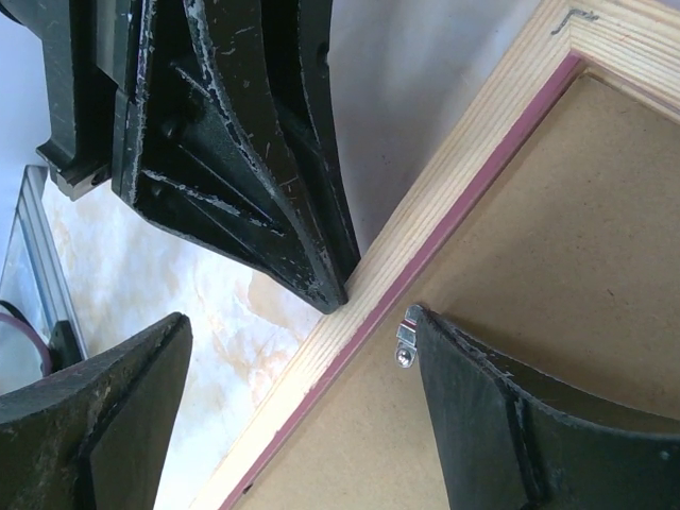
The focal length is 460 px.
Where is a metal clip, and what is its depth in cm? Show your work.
Pixel: (404, 355)
Endpoints: (403, 367), (410, 306)
Span in pixels = sqrt((410 - 403)**2 + (367 - 306)**2) = 61 px
Real span ~ 2.2 cm
Distance = focal length * real span / span in pixels = 460 * 2.2 / 61 = 16.6 cm
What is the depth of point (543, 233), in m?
0.125
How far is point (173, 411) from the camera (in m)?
0.131
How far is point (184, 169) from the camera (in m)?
0.141
